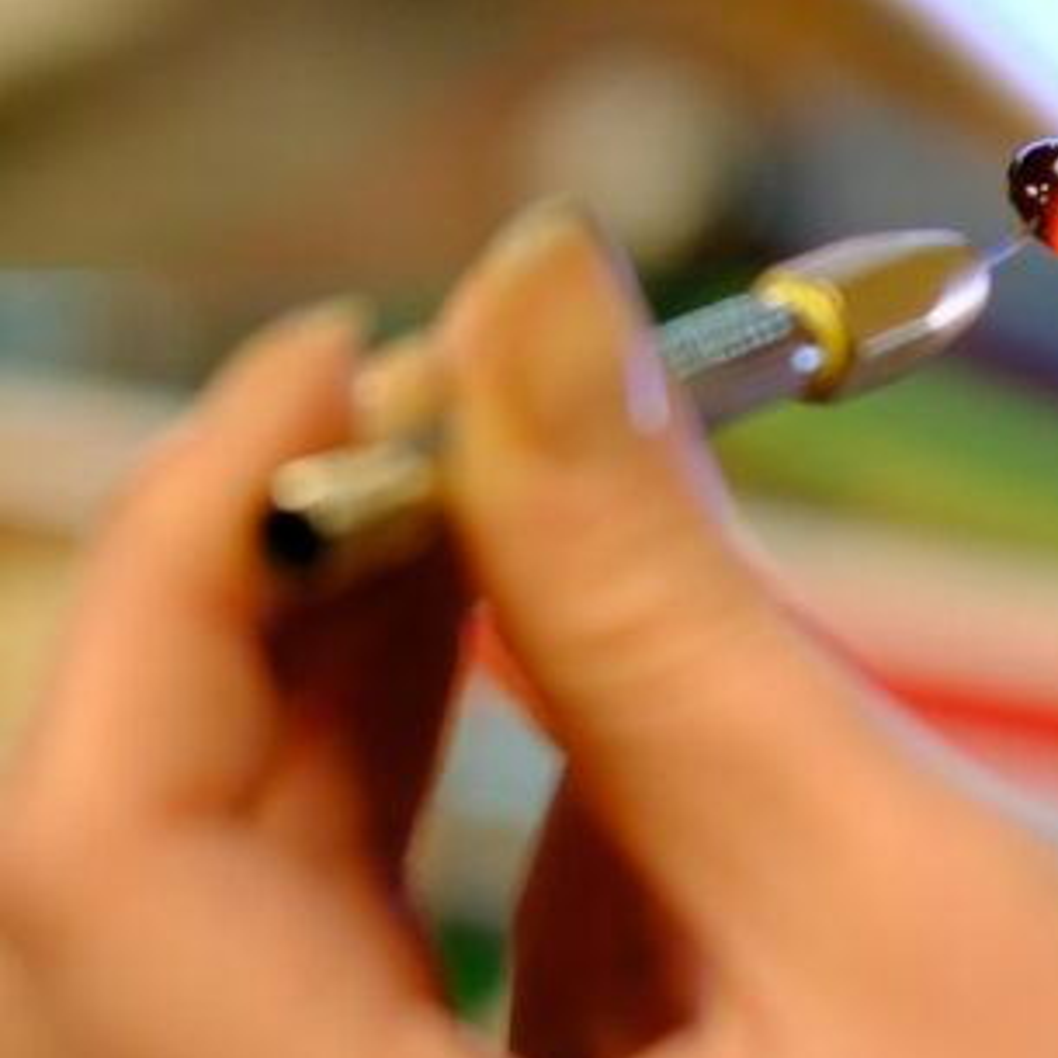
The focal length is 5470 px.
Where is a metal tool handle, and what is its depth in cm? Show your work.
Location: (404, 470)
Edge pixels: (261, 542), (803, 327)
Size in the image = √((803 - 261)² + (542 - 327)²) = 583 px
Physical size ≈ 4.0 cm
Depth = focal length · physical size / size in the image = 5470 · 4.0 / 583 = 37.5 cm
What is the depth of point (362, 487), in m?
0.374
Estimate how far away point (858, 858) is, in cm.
37.2
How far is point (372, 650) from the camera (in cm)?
40.1
